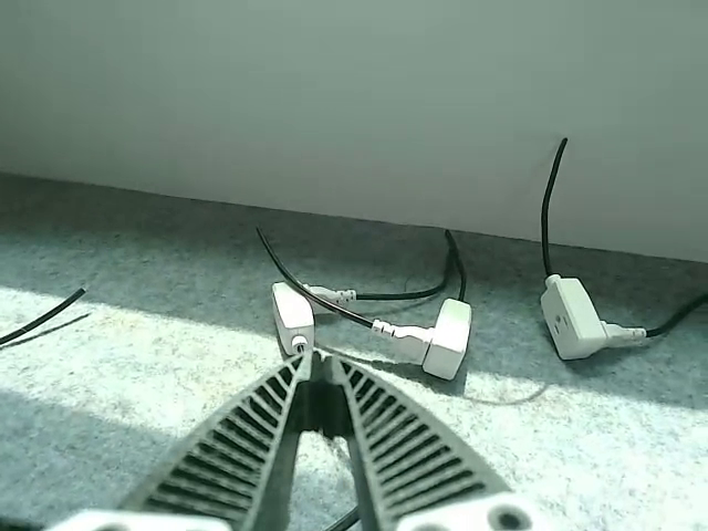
Work out how far the point at 89,132 is from the camera's viewpoint.
(A) 17 centimetres (B) 35 centimetres (C) 50 centimetres (D) 24 centimetres
C
What's the as-the-crow-flies distance from the point at 39,197 to the point at 556,196?
(A) 96 centimetres (B) 24 centimetres (C) 48 centimetres
C
The point at 635,337 or the point at 99,131, which one's closer?
(A) the point at 99,131 (B) the point at 635,337
B
what is distance of the point at 556,279 to the camera
(A) 50 centimetres (B) 74 centimetres (C) 33 centimetres (D) 22 centimetres
C
Let me know the depth of the point at 523,336.
(A) 70 centimetres (B) 8 centimetres (C) 34 centimetres (D) 16 centimetres
C
how far away is the point at 523,336 from the point at 556,279
(A) 3 centimetres (B) 4 centimetres
B
From the camera, how far is the point at 39,197?
(A) 25 centimetres (B) 91 centimetres (C) 47 centimetres
C
If I'm looking through this camera, how far away is the point at 556,196?
(A) 20 centimetres (B) 43 centimetres (C) 29 centimetres (D) 63 centimetres
B
